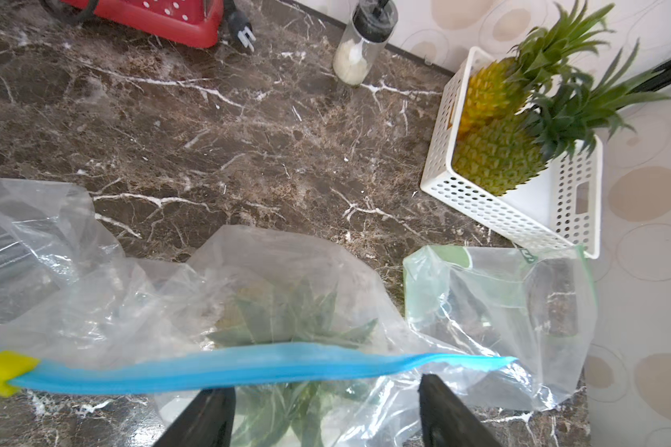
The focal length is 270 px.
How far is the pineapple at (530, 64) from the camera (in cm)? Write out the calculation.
Real size ≈ 7.3 cm
Opposite edges: (516, 45), (547, 87)
Apparent size = √((547 − 516)² + (87 − 45)²) = 52 px
Depth = focal length × real size ÷ apparent size = 270 × 7.3 ÷ 52 = 37.9 cm
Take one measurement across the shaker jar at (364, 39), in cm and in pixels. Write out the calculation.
Real size ≈ 6.3 cm
Opposite edges: (345, 30), (382, 48)
Apparent size = √((382 − 345)² + (48 − 30)²) = 41 px
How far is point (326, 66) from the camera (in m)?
0.467
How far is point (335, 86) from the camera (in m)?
0.465
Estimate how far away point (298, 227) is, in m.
0.397
